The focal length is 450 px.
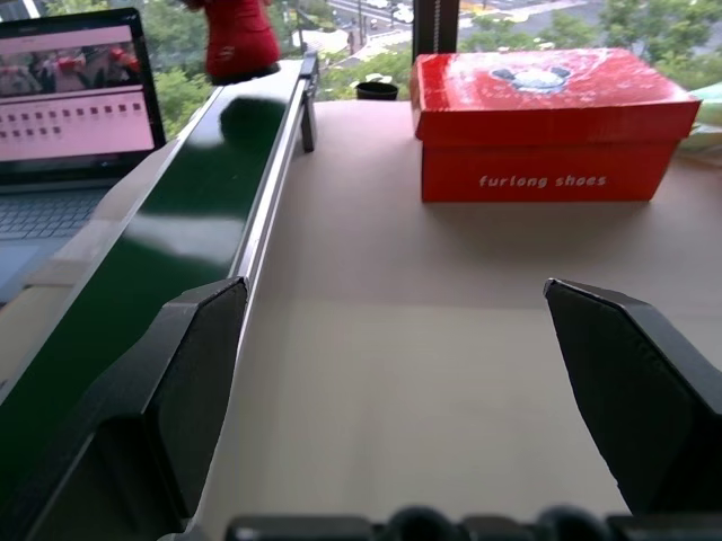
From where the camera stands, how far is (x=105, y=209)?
0.43m

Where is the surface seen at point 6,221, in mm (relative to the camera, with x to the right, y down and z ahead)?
(-477, -68, 589)

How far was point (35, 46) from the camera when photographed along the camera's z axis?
0.58 metres

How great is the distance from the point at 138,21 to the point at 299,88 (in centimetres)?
28.9

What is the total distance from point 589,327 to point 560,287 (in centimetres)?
1.5

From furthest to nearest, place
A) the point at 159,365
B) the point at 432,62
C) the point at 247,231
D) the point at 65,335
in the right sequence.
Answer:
the point at 432,62 → the point at 247,231 → the point at 65,335 → the point at 159,365

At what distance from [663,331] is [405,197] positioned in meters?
0.36

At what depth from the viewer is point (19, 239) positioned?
1.801ft

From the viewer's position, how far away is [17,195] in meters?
0.63

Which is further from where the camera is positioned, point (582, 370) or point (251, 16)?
point (251, 16)

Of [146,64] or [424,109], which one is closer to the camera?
[424,109]

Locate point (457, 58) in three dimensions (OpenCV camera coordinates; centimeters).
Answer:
(10.4, -23.1, 47.6)

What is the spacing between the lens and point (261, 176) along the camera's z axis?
306 millimetres

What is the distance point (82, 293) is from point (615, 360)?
23.2cm

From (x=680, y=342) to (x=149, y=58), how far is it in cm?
69.5

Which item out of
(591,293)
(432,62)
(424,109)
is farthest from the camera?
(432,62)

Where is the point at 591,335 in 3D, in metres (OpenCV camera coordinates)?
(0.045, 0.012, 0.086)

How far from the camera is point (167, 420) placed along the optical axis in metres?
0.06

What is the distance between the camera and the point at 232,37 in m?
0.40

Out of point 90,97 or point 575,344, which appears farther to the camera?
point 90,97

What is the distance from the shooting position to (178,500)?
66mm

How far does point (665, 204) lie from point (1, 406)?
47.6 cm

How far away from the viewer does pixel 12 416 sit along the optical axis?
0.550 feet
